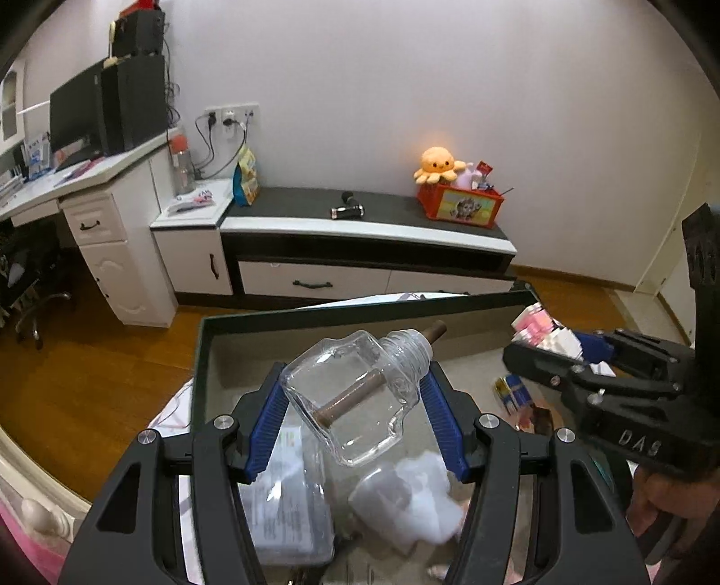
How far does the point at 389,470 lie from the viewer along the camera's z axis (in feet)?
0.39

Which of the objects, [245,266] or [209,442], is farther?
[245,266]

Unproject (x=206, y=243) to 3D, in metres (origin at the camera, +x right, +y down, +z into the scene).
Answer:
(-0.538, -0.192, 0.907)

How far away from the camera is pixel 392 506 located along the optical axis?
4.19 inches

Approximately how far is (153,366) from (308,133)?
1.15 metres

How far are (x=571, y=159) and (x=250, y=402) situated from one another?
174.7cm

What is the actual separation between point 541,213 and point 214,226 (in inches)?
64.92

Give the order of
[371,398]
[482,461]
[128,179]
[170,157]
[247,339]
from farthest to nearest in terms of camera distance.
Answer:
[170,157] → [128,179] → [247,339] → [371,398] → [482,461]

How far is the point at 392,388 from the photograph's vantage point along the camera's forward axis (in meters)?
0.10

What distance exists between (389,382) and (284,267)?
3.210ft

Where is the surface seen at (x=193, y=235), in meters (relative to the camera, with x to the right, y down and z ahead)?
(-0.580, -0.219, 0.871)

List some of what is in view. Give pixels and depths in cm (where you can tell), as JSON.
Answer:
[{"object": "box", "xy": [360, 310], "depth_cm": 19.2}, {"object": "glass bottle", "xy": [355, 396]}, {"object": "low cabinet", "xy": [364, 238], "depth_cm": 94.5}]

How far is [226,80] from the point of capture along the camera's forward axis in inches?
30.94

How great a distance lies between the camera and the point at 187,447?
63 mm

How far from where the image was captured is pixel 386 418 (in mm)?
91

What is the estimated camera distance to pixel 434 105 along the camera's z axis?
36.65 inches

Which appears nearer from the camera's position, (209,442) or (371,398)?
(209,442)

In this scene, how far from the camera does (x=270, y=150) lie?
1037mm
